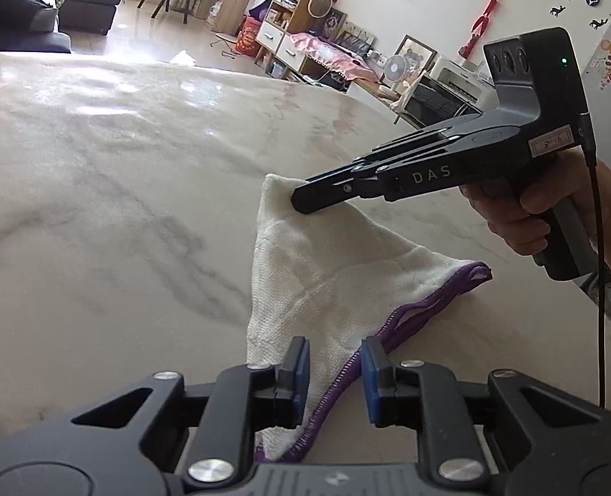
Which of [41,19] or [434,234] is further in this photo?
[41,19]

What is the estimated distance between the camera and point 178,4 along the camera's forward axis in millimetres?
3907

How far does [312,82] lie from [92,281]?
2.97m

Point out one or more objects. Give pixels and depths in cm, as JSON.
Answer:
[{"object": "marble table", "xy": [79, 170], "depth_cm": 24.9}, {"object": "white towel", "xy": [342, 274], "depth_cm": 25.1}]

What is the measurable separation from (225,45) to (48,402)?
4.05 meters

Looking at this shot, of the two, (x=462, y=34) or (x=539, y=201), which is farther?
(x=462, y=34)

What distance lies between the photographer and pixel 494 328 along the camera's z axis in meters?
0.31

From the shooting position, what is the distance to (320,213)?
0.28 m

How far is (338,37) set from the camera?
307.2 centimetres

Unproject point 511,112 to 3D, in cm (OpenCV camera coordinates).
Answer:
(13.4, -9.0, 24.6)

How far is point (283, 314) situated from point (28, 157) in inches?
7.83

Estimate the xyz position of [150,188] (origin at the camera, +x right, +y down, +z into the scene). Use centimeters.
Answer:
(-10.3, -3.9, 26.7)

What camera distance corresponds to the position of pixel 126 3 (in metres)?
3.59

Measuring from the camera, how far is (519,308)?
35.0 cm

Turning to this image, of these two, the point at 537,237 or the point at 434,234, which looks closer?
the point at 537,237

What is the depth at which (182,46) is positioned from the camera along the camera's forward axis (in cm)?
313.6

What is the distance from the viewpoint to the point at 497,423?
81mm

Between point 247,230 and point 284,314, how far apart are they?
0.272 feet
